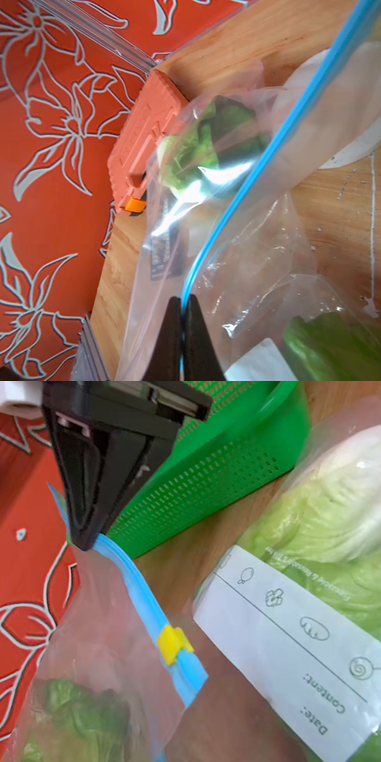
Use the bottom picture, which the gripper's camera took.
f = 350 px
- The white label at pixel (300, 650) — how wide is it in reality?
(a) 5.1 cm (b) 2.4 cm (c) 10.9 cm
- a
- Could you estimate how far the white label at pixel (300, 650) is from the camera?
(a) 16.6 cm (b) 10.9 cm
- a
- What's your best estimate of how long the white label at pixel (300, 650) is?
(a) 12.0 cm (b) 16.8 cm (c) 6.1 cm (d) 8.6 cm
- a
